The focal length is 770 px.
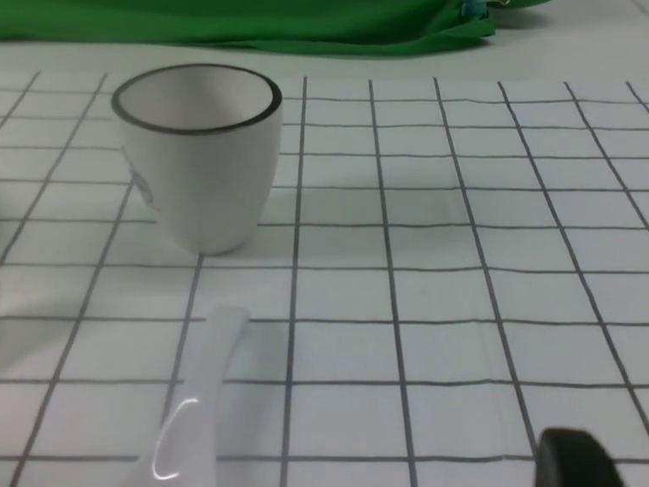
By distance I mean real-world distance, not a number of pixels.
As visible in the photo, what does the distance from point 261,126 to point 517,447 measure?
6.96 inches

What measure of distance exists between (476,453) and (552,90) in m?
0.359

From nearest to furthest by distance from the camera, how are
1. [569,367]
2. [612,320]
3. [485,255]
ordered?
[569,367] → [612,320] → [485,255]

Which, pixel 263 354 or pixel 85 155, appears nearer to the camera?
pixel 263 354

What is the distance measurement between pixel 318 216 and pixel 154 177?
0.103 meters

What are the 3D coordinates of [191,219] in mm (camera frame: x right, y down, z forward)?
(-63, -11, 373)

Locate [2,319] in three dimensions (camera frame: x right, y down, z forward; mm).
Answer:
(-143, 34, 356)

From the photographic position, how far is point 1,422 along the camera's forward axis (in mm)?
305

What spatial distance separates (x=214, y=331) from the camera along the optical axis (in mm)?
347

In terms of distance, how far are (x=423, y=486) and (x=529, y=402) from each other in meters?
0.064

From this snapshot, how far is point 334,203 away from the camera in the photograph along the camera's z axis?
0.438m

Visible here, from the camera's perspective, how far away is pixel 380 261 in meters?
0.394

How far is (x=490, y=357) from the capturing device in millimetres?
335

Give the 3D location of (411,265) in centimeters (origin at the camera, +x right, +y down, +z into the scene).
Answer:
(4.4, 1.1, 39.2)

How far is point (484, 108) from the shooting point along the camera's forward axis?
0.547 m

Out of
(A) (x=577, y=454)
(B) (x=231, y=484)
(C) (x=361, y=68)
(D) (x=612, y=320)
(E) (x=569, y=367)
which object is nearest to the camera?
(A) (x=577, y=454)

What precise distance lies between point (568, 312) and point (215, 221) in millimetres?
174

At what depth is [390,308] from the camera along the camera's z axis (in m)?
0.362

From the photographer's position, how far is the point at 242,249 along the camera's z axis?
403 mm

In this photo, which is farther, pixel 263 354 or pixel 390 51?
pixel 390 51

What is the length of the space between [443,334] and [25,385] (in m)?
0.178

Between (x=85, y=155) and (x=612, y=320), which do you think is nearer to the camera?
(x=612, y=320)

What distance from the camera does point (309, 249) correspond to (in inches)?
15.79
